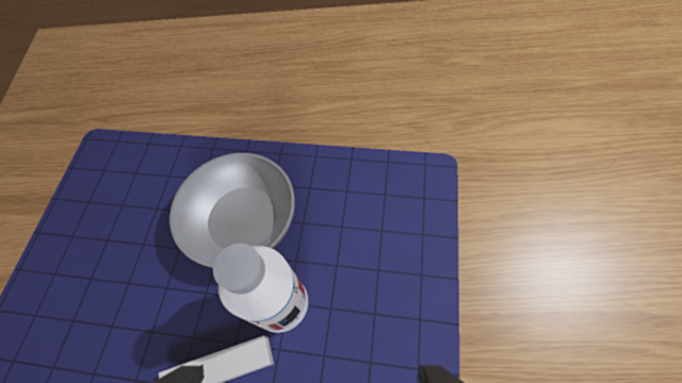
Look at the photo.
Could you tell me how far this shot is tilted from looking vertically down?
27 deg
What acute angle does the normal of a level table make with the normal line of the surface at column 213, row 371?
0 deg
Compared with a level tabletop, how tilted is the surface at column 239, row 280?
0 deg
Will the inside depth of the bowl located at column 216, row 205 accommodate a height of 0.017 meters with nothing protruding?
Yes
